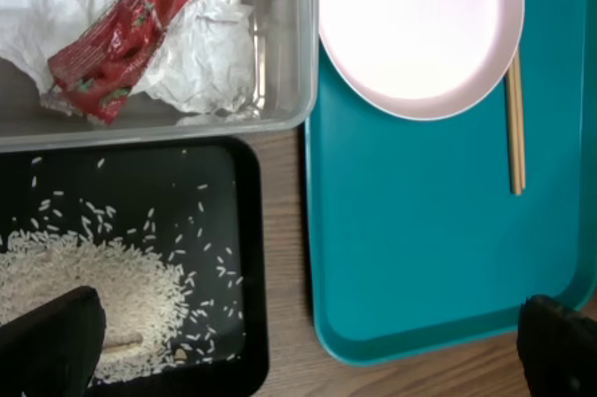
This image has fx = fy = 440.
How far is the fingertip position from the teal tray at (435, 249) (m)? Use a full sentence.

The gap between the jaw tips and the teal tray at (435, 249) is about 0.315 m.

Is the red wrapper at (99, 67) located on the left relative to the gripper in this image? Write 1 for yes and 0 for no.

1

How much further along its pointing direction must the tool tip go to reach the level of the red wrapper at (99, 67) (m)? Use a full sentence.

The approach-axis offset between the TCP and the red wrapper at (99, 67) is 0.165 m.

Based on the wrist camera, what up or down move of the end effector aligns it with the red wrapper at (99, 67) (m)? Use a full sentence.

In the gripper frame, the vertical correction needed to align with the red wrapper at (99, 67) is 0.012 m up.

